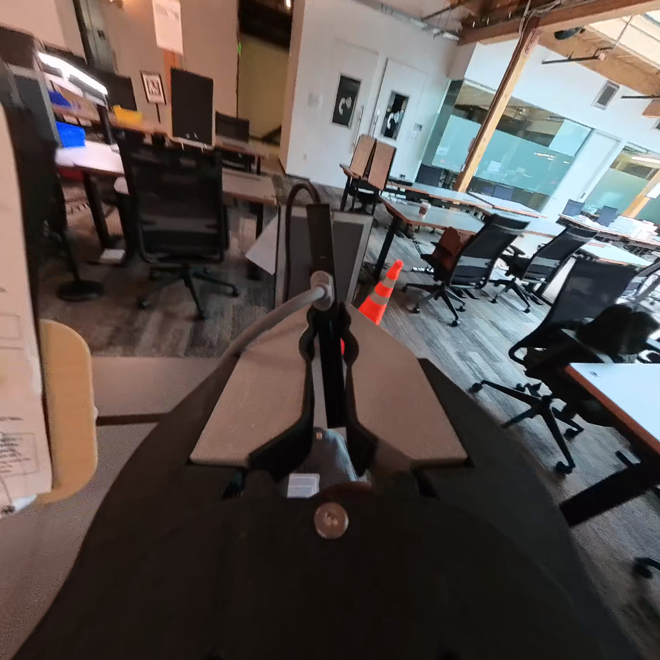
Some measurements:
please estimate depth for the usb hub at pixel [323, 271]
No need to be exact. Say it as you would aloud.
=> Twelve centimetres.
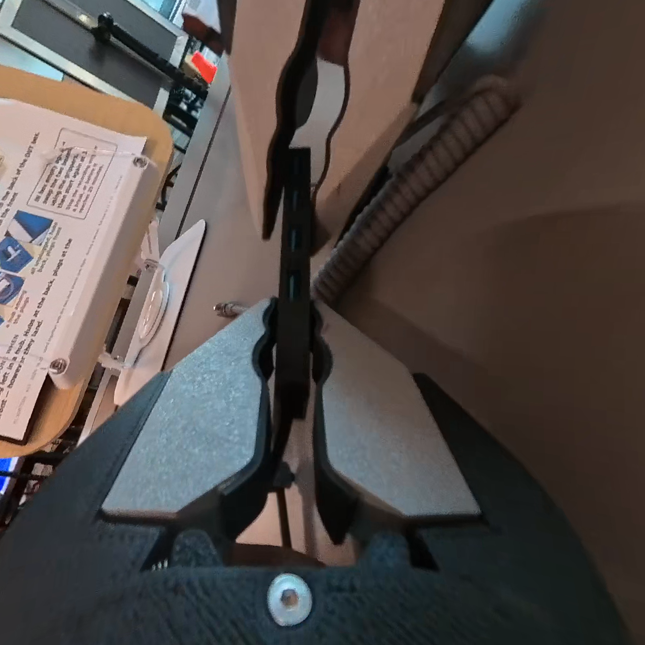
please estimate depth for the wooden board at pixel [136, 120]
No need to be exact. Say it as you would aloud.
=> Thirty-six centimetres.
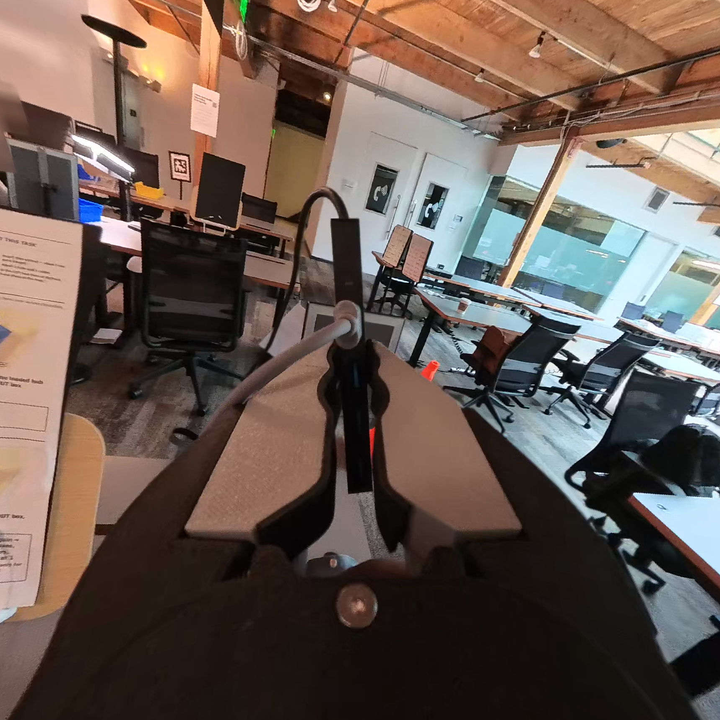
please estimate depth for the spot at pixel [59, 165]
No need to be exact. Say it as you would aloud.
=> One hundred fifty-four centimetres.
